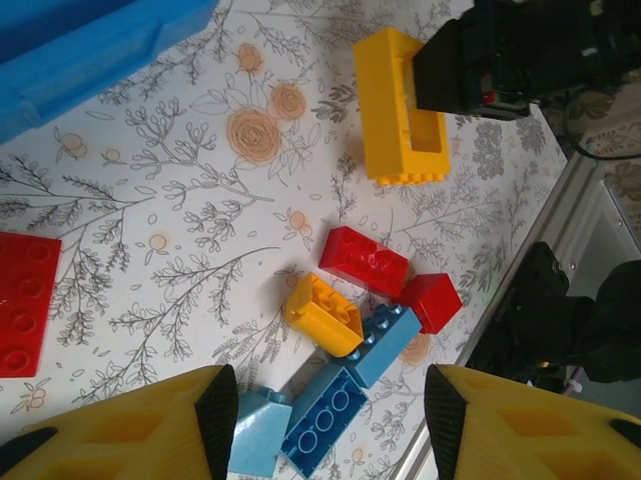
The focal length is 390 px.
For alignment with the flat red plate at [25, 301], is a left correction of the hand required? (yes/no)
yes
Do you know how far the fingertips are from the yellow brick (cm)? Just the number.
14.4
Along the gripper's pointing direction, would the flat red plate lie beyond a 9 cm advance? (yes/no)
no
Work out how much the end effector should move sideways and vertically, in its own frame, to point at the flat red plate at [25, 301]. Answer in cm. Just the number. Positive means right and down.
[-13.7, 2.9]
